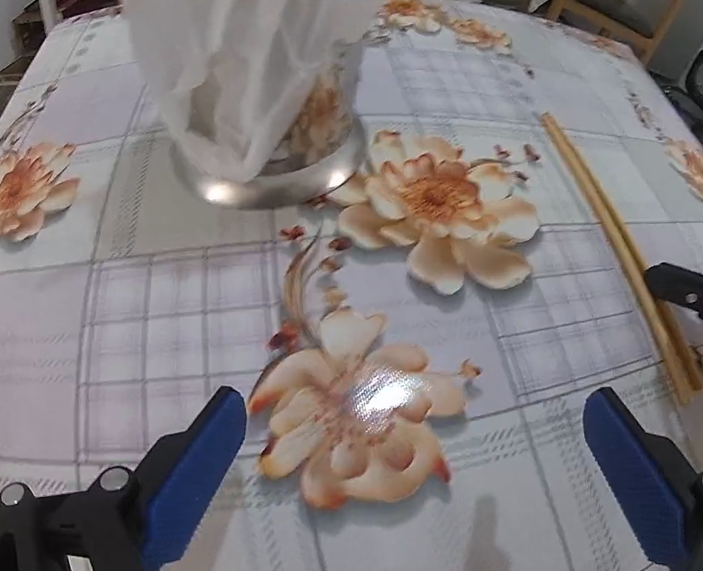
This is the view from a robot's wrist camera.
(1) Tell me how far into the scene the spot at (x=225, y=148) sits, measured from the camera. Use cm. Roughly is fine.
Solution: approximately 17 cm
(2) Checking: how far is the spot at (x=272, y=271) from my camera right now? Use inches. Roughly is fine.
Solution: approximately 8 in
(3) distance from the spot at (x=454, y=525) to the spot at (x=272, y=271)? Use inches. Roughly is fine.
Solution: approximately 5 in
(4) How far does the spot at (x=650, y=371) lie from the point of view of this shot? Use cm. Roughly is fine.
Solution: approximately 18 cm
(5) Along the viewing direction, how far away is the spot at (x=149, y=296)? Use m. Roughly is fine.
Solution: approximately 0.18 m
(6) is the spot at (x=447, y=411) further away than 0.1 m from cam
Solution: yes
